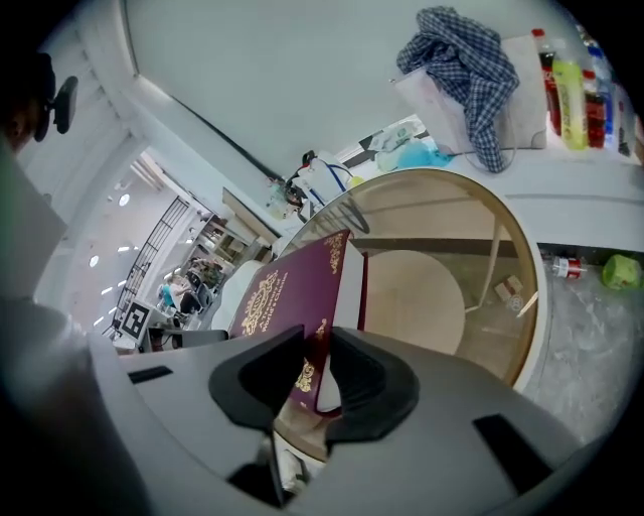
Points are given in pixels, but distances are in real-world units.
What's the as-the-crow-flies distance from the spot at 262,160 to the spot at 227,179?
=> 13.0 inches
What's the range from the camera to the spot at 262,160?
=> 43.9 inches
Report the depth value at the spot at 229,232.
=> 89.9 inches
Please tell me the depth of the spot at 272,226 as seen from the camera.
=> 64.6 inches
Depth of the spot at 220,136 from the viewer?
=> 39.5 inches
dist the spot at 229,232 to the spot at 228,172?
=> 56.0 inches
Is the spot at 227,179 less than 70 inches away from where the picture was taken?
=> yes
